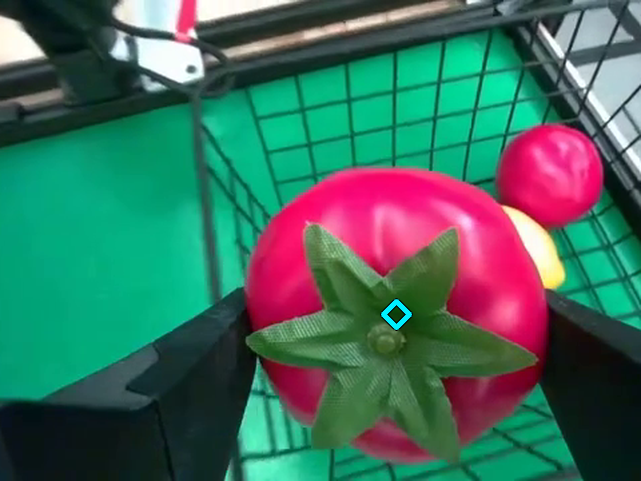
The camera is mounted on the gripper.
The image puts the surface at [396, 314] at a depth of 0.083 metres.
